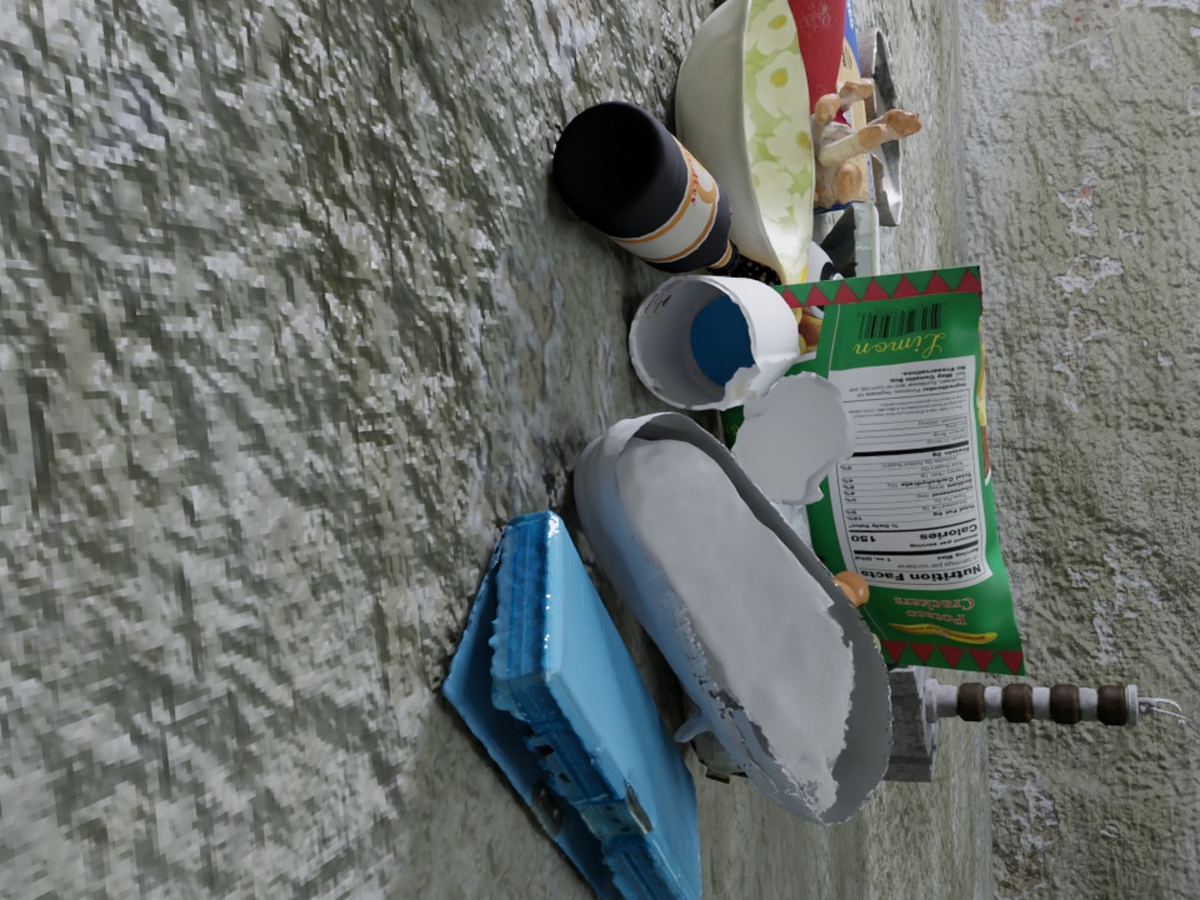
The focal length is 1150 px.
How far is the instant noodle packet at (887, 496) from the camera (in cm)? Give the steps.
Opposite edges: (886, 273), (933, 668)
Real span ≈ 25.2 cm
Span in the image = sqrt((933 - 886)^2 + (668 - 273)^2) = 398 px
Distance = focal length * real span / span in the image = 1150 * 25.2 / 398 = 72.8 cm
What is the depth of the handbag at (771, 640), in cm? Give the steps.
Opposite edges: (660, 512), (835, 783)
Real span ≈ 19.0 cm
Span in the image = sqrt((835 - 660)^2 + (783 - 512)^2) = 323 px
Distance = focal length * real span / span in the image = 1150 * 19.0 / 323 = 67.6 cm
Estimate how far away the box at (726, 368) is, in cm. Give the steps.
Opposite edges: (659, 286), (848, 458)
Real span ≈ 14.7 cm
Span in the image = sqrt((848 - 659)^2 + (458 - 286)^2) = 256 px
Distance = focal length * real span / span in the image = 1150 * 14.7 / 256 = 66.0 cm
